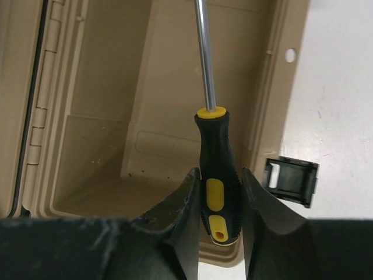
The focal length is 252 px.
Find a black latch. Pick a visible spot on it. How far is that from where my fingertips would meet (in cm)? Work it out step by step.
Where the fingertips would meet: at (222, 172), depth: about 14.9 cm
Black latch: at (291, 181), depth: about 28.8 cm
Forward = object depth - fingertip depth = 28.8 - 14.9 = 13.9 cm
Right of the fingertips: about 7.7 cm
Down from the fingertips: about 2.7 cm
Straight-line distance = sqrt(forward^2 + right^2 + down^2) = sqrt(13.9^2 + 7.7^2 + 2.7^2) = 16.1 cm
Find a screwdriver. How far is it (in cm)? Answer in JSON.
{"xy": [215, 169], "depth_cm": 13.2}
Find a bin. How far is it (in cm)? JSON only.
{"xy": [94, 87], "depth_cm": 30.1}
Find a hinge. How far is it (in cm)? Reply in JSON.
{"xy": [39, 117], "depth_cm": 25.2}
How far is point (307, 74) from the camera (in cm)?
41.3
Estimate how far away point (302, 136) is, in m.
0.42
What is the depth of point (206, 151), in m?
0.13
